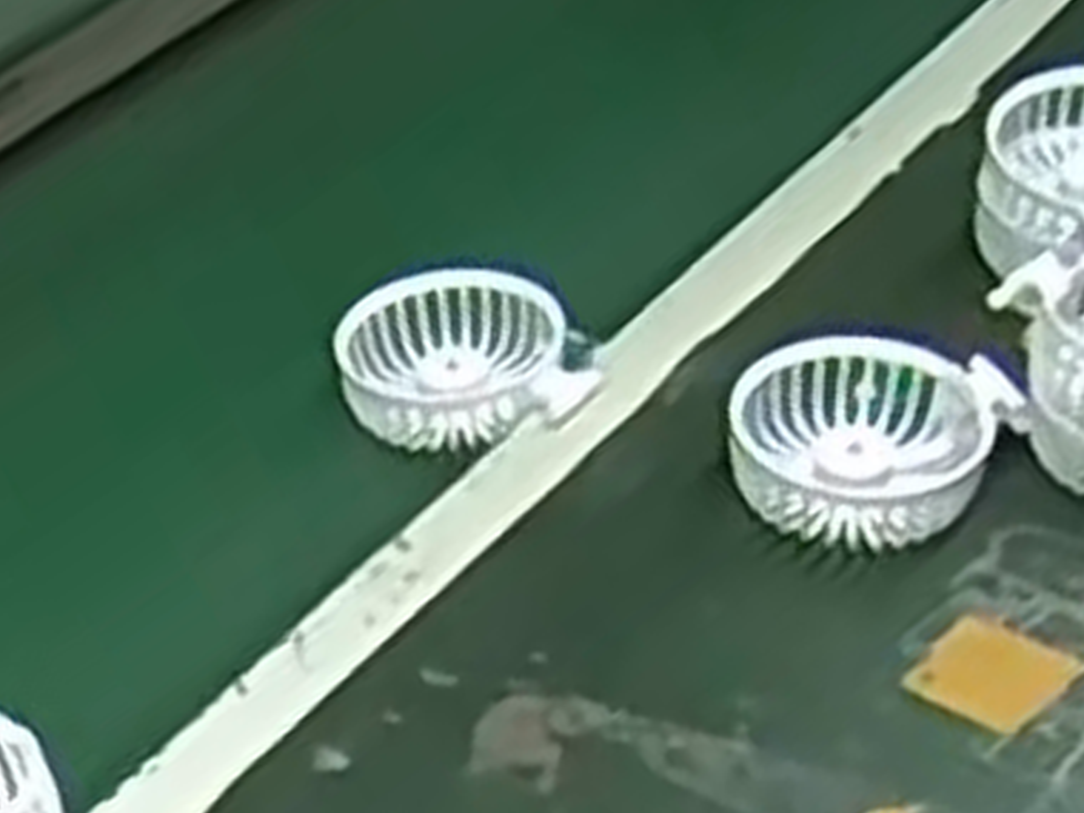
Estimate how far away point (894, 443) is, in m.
0.768
